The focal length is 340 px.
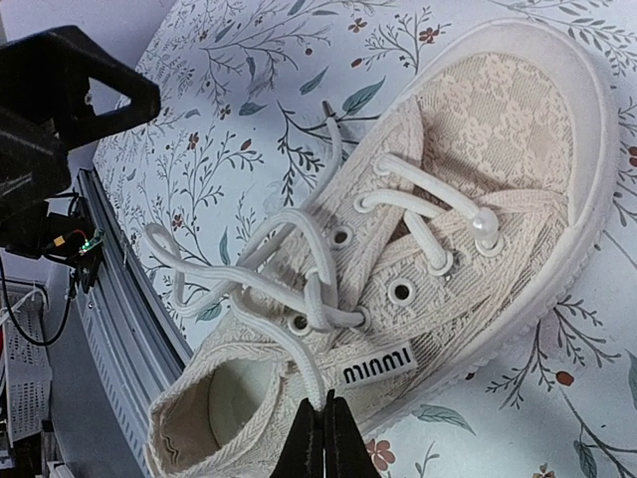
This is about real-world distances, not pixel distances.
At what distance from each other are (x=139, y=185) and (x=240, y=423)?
301 millimetres

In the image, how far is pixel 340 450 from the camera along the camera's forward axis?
6.5 centimetres

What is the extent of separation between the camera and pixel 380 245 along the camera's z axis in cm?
10.4

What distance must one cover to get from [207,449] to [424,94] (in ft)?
0.586

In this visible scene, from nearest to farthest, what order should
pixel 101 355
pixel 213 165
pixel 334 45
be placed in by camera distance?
pixel 334 45, pixel 213 165, pixel 101 355

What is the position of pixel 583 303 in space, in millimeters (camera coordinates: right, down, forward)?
(107, 27, 107)

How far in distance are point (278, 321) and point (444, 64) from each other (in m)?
0.110

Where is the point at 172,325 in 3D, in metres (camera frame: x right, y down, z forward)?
(-0.124, 0.073, 0.260)

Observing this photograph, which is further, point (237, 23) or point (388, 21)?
point (237, 23)

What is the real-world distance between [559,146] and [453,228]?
0.043 m

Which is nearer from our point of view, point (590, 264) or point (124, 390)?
point (590, 264)

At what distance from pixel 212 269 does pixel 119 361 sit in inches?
11.15

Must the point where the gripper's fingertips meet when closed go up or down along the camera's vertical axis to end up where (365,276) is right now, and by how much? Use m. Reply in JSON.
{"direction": "up", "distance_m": 0.040}

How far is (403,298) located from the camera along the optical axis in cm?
10.2

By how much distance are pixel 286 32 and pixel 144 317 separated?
0.287 metres

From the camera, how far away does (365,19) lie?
0.661 feet

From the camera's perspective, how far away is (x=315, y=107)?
0.210m

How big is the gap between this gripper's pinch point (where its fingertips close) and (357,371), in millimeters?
16

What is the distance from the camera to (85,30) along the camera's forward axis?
435 millimetres

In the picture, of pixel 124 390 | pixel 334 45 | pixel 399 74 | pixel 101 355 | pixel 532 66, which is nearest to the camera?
pixel 532 66

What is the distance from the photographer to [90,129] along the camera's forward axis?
0.133 metres

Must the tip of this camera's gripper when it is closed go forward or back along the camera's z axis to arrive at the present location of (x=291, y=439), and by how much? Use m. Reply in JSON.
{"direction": "back", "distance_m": 0.024}

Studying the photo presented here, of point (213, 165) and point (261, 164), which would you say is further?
point (213, 165)

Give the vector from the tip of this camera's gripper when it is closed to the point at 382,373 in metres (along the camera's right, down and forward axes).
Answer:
(0.017, -0.011, 0.002)

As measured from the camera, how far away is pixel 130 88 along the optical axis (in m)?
0.115

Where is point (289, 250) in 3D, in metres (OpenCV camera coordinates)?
(-0.011, 0.005, 0.121)

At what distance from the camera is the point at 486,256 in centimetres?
9.3
